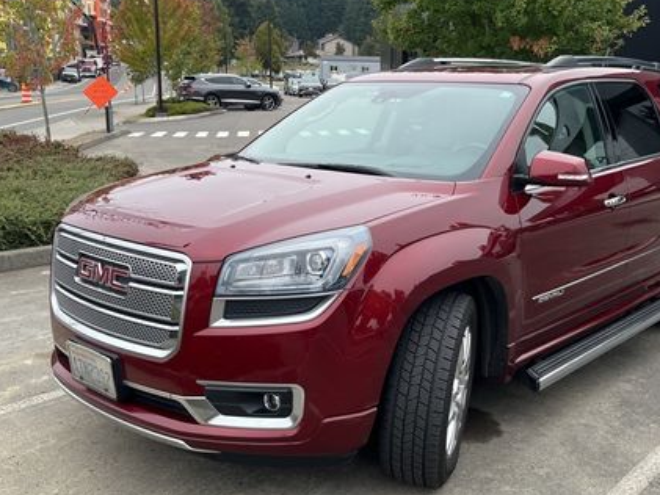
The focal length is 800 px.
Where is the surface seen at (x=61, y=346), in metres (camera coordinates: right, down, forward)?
(-1.15, 0.43, 3.59)

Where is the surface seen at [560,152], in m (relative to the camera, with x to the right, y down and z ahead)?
(1.16, -0.48, 3.98)

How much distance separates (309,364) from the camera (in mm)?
2902

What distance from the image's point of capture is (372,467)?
3.61 m

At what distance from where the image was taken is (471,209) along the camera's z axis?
343cm

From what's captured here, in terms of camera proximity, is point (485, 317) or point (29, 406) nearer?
point (485, 317)

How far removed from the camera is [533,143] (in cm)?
389

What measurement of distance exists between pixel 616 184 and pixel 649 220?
50 cm

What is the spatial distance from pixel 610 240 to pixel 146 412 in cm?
259

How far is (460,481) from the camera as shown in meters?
3.49

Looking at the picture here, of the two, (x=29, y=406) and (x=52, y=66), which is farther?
(x=52, y=66)

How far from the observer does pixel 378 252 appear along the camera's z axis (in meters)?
3.03

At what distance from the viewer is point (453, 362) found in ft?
10.5

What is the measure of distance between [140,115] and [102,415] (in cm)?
2964

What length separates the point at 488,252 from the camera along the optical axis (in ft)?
11.2

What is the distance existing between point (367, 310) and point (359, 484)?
945 mm

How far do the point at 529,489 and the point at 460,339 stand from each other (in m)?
0.78

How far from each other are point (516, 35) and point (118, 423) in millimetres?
15153

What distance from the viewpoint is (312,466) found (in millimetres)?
3166

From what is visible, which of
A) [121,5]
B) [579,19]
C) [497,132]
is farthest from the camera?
[121,5]

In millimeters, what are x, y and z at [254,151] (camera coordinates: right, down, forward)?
(-411, -531, 4487)

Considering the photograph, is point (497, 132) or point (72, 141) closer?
point (497, 132)

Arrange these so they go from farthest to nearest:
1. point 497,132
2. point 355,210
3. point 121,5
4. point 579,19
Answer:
point 121,5 > point 579,19 > point 497,132 > point 355,210
